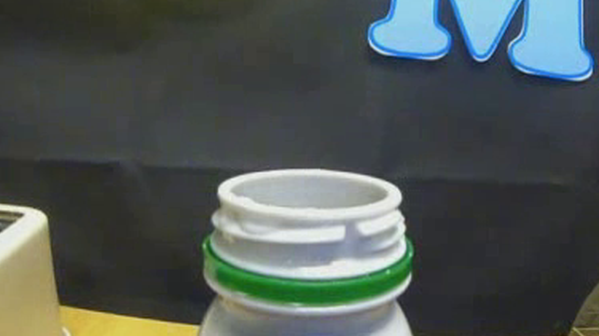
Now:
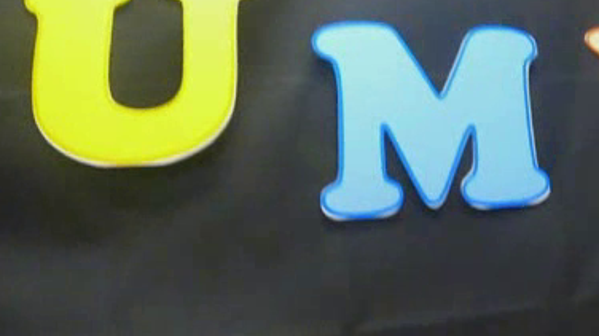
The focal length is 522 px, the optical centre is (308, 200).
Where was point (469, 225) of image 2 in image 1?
[510, 87]
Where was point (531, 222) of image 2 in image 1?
[571, 99]
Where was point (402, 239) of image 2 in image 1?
[443, 87]
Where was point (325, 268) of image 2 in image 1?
[362, 102]
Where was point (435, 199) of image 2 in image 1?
[482, 54]
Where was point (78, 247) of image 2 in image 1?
[107, 56]
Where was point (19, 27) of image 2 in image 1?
out of view
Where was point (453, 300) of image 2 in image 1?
[485, 160]
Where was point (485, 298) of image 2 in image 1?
[517, 165]
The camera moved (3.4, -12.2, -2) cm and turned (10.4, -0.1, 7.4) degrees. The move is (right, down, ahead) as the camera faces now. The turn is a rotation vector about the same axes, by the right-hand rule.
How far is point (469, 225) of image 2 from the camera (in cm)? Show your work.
In image 1: (510, 87)
Lens distortion: too large to triangulate
Depth by eye ~ 67.7 cm
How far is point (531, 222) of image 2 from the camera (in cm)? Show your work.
In image 1: (571, 99)
Lens distortion: too large to triangulate
Depth by eye ~ 69.2 cm
